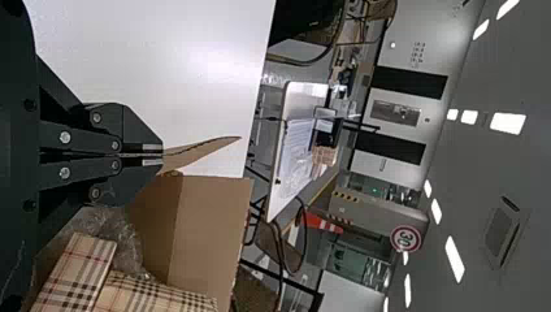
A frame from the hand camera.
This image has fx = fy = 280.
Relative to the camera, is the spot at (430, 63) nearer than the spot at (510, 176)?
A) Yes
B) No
B
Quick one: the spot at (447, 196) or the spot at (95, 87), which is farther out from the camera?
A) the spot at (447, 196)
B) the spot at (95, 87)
A
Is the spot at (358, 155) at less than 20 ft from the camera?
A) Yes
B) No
B
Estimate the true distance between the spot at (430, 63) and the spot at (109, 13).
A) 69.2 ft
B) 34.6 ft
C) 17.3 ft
B
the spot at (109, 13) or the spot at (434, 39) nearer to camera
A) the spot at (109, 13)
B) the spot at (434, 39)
A
